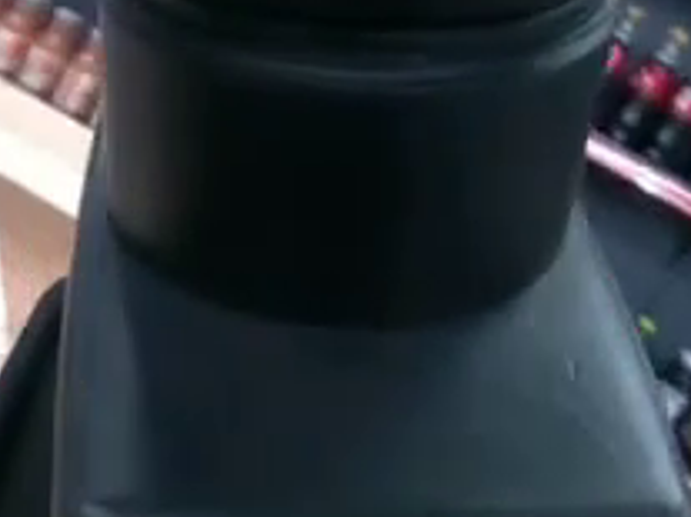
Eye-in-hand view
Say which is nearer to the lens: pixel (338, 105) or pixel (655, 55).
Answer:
pixel (338, 105)
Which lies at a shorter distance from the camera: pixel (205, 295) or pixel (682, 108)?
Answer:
pixel (205, 295)
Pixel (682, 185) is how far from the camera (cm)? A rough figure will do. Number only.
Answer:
202
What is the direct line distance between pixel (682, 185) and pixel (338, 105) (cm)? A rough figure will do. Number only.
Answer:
204
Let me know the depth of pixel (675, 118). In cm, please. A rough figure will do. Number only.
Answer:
204
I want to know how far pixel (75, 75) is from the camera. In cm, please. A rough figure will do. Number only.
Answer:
203
